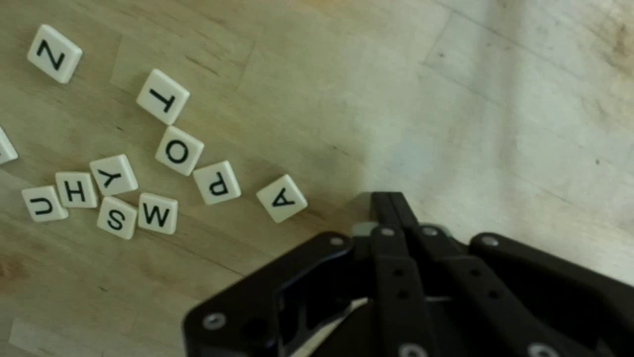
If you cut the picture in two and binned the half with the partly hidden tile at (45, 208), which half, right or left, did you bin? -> Left.
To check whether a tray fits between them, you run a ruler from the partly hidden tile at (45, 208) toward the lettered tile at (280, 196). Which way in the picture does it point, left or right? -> Right.
